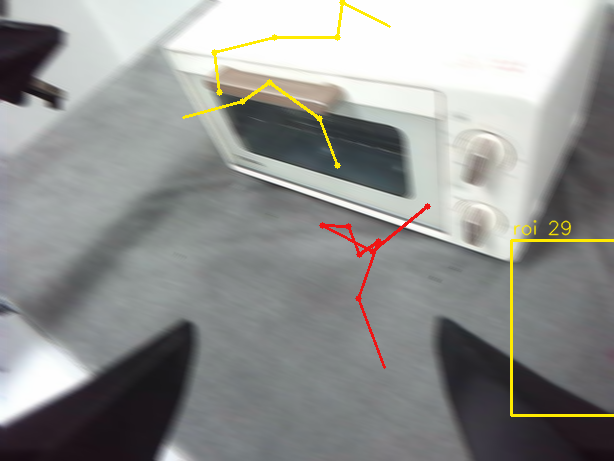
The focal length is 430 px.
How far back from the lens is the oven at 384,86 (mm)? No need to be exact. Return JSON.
{"estimate_mm": 316}
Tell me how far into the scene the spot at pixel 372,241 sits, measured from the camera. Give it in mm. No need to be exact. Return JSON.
{"estimate_mm": 471}
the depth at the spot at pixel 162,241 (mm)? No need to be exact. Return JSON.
{"estimate_mm": 553}
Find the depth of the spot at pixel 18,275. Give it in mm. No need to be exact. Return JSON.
{"estimate_mm": 580}
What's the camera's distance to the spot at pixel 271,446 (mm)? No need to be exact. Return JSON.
{"estimate_mm": 367}
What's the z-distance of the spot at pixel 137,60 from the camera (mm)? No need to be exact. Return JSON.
{"estimate_mm": 904}
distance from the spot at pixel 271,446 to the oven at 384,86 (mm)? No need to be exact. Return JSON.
{"estimate_mm": 304}
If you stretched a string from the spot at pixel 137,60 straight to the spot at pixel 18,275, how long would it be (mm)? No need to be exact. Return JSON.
{"estimate_mm": 524}
